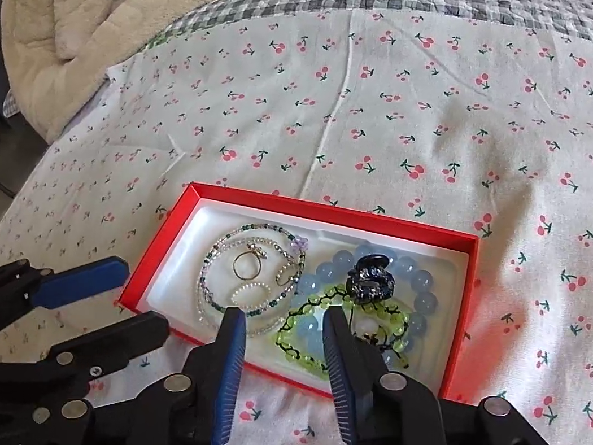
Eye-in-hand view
(1) Does the hair clip measure narrower than 10 mm?
Solution: no
(2) how far and which way, in camera directions (left/right, up/down, forward/back), is the red box at 459,323 from the hair clip at 371,278? Answer in mm.
Solution: right by 36 mm, down by 18 mm, back by 24 mm
